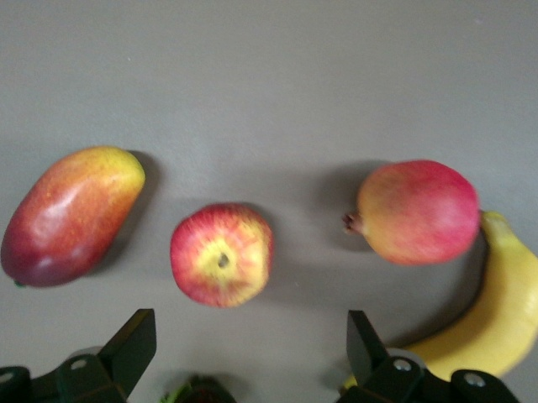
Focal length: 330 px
- If this picture were rotated 180 degrees, would the apple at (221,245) end up to the left or right of the pinkish-red fruit at (417,216)?
- Right.
- Sweeping a sheet leftward across the whole view, which ends up covered first: the apple or the pinkish-red fruit at (417,216)?
- The pinkish-red fruit.
- Is a right pan the correct fix for the banana being off-centre?
- Yes.
